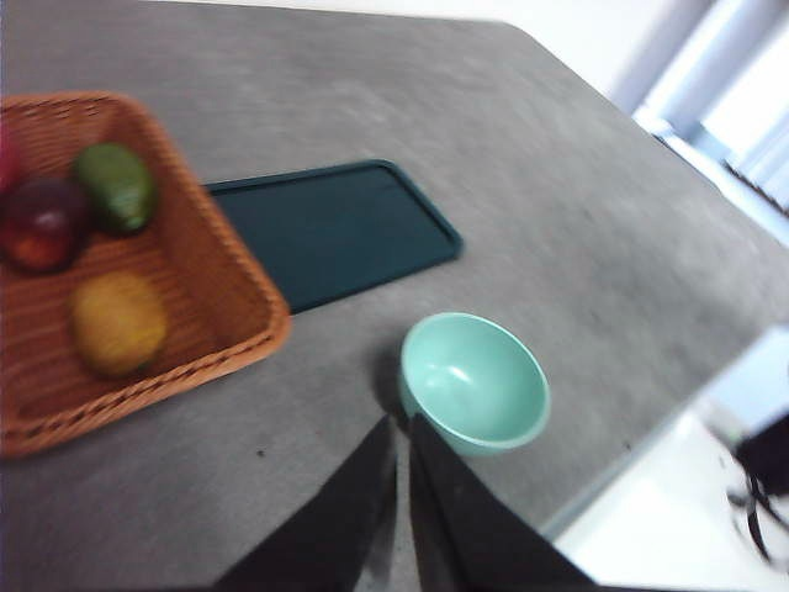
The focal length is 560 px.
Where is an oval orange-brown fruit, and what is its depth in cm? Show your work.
Position in the image: (117, 323)
Edge pixels: (105, 274), (133, 372)
Span in pixels = sqrt((133 - 105)^2 + (372 - 274)^2) = 102 px
Actual span: about 6.6 cm
Depth = focal length * actual span / span in pixels = 560 * 6.6 / 102 = 36.2 cm
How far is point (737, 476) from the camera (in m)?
0.512
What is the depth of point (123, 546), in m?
0.319
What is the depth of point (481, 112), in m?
0.849
